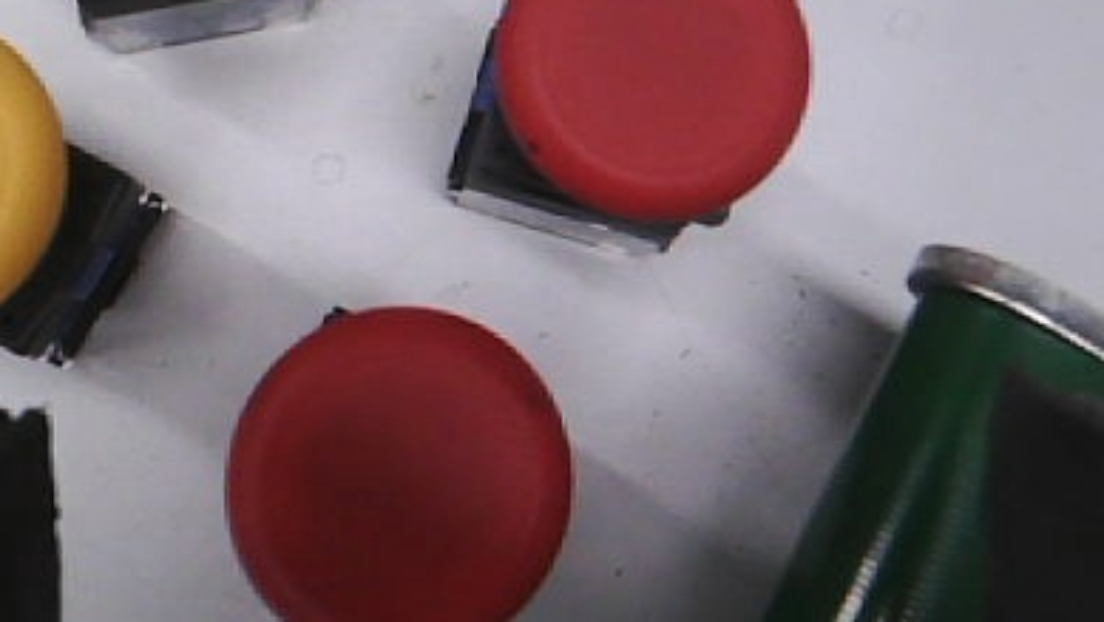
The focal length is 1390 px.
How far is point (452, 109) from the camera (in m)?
0.236
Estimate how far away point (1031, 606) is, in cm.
10.4
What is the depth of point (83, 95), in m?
0.230
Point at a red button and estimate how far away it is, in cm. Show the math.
Position in the image: (398, 464)
Endpoints: (228, 484), (569, 484)
Apparent size = 569 − 228 = 341 px
Real size ≈ 3.7 cm
Depth = focal length × real size / apparent size = 1390 × 3.7 / 341 = 15.1 cm
